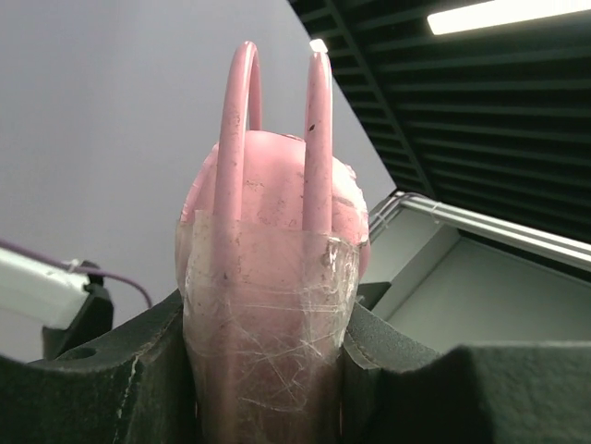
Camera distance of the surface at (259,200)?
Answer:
8.4 cm
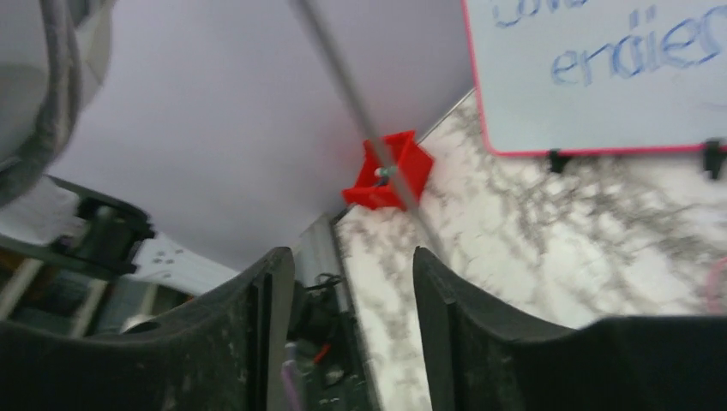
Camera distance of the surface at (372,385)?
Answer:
53.7 cm
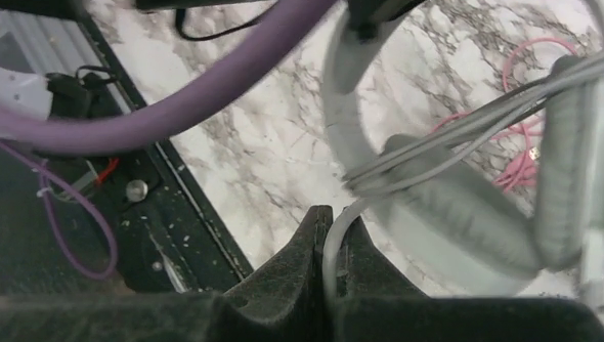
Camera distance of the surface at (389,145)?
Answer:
29.3 cm
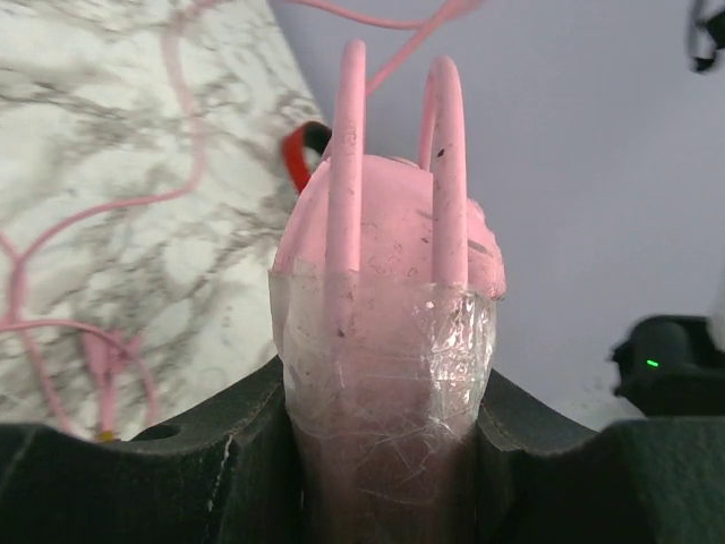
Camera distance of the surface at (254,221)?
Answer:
57.3 cm
